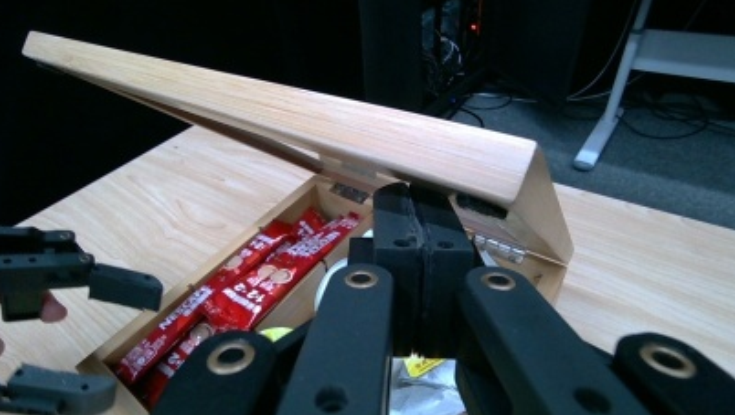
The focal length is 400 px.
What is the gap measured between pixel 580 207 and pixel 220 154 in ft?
1.545

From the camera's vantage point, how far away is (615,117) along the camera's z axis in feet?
5.332

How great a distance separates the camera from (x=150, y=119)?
117.2cm

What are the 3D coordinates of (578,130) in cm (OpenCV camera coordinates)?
(89.7, -32.6, 166.2)

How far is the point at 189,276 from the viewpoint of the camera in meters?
0.298

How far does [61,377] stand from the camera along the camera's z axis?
0.179 metres

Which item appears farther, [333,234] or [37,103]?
[37,103]

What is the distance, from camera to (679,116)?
165.5 cm

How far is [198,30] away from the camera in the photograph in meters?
1.214

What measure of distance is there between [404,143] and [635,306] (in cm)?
32.5

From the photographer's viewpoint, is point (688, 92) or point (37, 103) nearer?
point (37, 103)

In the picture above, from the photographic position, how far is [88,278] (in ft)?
0.751

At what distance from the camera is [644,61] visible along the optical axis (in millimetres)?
1475

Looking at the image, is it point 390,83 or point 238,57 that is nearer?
point 238,57

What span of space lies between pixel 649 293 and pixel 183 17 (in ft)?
4.308

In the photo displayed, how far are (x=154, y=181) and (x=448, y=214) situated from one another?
546mm

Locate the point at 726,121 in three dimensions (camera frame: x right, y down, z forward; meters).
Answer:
(1.471, -0.352, 1.586)
